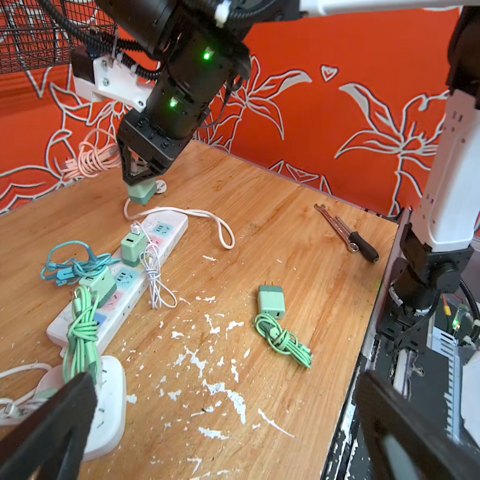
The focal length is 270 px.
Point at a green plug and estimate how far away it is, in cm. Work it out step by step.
Pixel: (271, 305)
Endpoints: (271, 286), (271, 316)
Apparent size = 316 - 286 = 30 px
Physical size ≈ 4.6 cm
Depth = focal length · physical size / apparent size = 270 · 4.6 / 30 = 41.4 cm
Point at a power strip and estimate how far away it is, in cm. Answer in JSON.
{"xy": [165, 225], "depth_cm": 54.7}
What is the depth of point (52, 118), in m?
0.617
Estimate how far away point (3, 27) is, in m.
0.478
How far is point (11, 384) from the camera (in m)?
0.348
